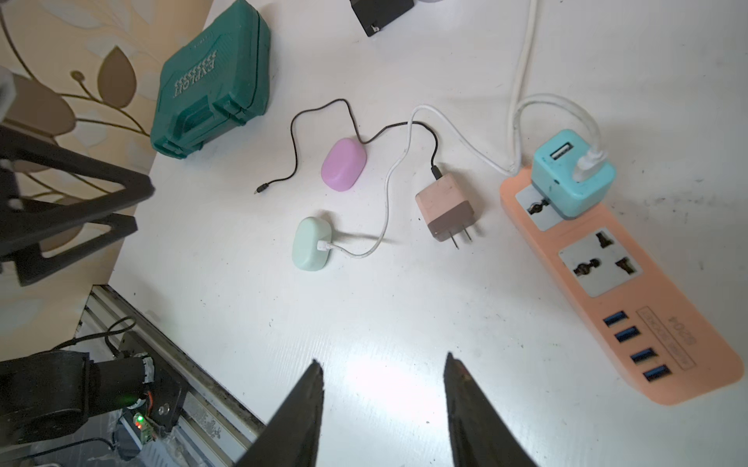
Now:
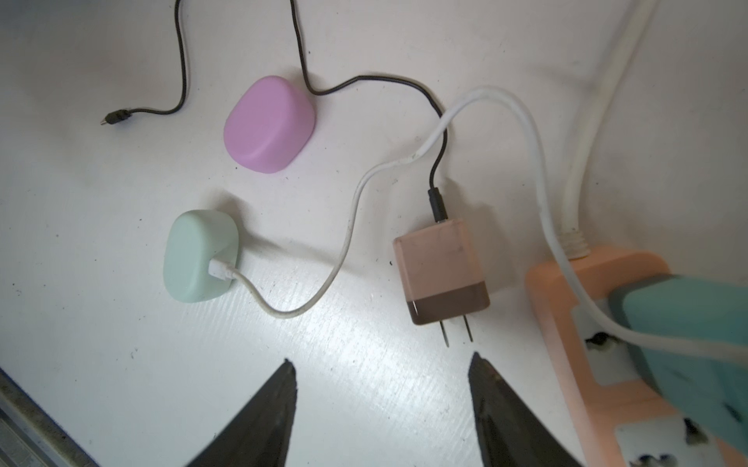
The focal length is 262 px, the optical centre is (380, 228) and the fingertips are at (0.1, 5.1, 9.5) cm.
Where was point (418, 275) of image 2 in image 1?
[430, 207]
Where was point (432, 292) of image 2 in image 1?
[439, 214]
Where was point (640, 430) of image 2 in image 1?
[573, 249]
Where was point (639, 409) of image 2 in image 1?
[568, 237]
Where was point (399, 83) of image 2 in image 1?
[407, 124]
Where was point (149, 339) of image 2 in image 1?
[280, 309]
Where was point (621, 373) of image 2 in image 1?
[552, 221]
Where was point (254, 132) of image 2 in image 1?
[336, 167]
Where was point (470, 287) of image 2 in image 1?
[460, 205]
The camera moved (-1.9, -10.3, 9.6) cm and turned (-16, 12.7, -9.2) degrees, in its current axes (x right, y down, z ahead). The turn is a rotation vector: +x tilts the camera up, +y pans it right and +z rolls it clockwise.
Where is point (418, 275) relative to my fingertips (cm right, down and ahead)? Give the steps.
Same point in image 1: (430, 207)
Lens distortion: small
With the camera's turn undone = (430, 207) rotated by (16, -12.7, 9.2) degrees = (381, 135)
Disparity in y = 135 - 275 = -140 px
Pixels from centre = 135 - 228 = -93 px
Depth = (focal length * move down - pixels from centre * move ahead) / disparity = (262 * (-10.3) - (-93) * 9.6) / (-140) = (-2698.6 - (-892.8)) / (-140) = -1805.8 / (-140) = 12.9 cm
Right of the camera: about 1.9 cm
Down from the camera: about 2.1 cm
Offset = (right, down, depth) - fingertips = (1.9, 2.1, 12.9) - (0.1, 5.1, 9.5) = (1.8, -3.0, 3.4) cm
Is that point where the fingertips would close? no
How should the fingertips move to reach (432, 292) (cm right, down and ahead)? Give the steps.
Same point in image 1: (439, 214)
Lens distortion: small
With the camera's turn undone = (439, 214) rotated by (16, -12.7, 9.2) degrees = (389, 144)
Disparity in y = 144 - 292 = -148 px
Pixels from centre = 144 - 228 = -84 px
Depth = (focal length * move down - pixels from centre * move ahead) / disparity = (262 * (-10.3) - (-84) * 9.6) / (-148) = (-2698.6 - (-806.4)) / (-148) = -1892.2 / (-148) = 12.8 cm
Right of the camera: about 2.5 cm
Down from the camera: about 2.9 cm
Offset = (right, down, depth) - fingertips = (2.5, 2.9, 12.8) - (0.1, 5.1, 9.5) = (2.4, -2.2, 3.3) cm
Is that point where the fingertips would close? no
